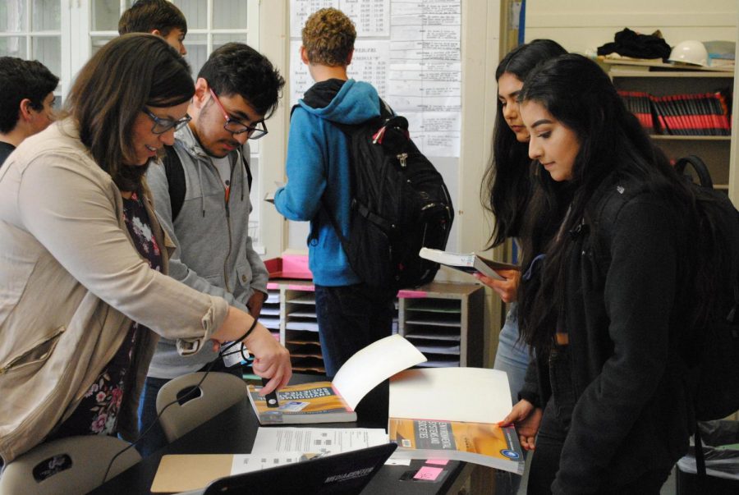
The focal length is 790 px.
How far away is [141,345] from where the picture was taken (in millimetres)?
1596

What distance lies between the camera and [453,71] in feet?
11.9

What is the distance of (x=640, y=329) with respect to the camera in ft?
4.21

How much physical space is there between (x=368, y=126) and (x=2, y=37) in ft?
9.64

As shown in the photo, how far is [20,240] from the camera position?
134 centimetres

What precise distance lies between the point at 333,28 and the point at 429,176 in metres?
0.58

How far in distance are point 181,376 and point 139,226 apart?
0.44 m

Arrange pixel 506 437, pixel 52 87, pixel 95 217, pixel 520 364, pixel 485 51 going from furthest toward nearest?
pixel 485 51
pixel 52 87
pixel 520 364
pixel 506 437
pixel 95 217

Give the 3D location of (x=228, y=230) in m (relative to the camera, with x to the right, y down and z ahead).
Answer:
(-0.38, -0.05, 2.11)

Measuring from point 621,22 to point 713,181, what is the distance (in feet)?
4.21

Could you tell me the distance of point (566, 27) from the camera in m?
5.61

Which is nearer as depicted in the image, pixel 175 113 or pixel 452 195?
pixel 175 113

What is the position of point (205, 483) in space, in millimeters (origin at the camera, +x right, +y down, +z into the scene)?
(-276, 398, 1323)

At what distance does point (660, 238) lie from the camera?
4.22 ft

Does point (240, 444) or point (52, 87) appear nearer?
point (240, 444)

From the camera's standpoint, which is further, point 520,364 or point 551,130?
point 520,364

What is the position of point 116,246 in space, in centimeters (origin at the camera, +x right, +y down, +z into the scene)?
(-43, 0, 132)

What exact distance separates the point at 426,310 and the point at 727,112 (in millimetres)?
2984

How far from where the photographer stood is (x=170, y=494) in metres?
1.28

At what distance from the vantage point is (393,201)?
2.56m

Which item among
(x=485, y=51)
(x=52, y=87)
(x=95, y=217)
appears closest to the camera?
(x=95, y=217)

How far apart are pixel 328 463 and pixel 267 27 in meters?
3.07

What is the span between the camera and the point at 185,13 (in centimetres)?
420
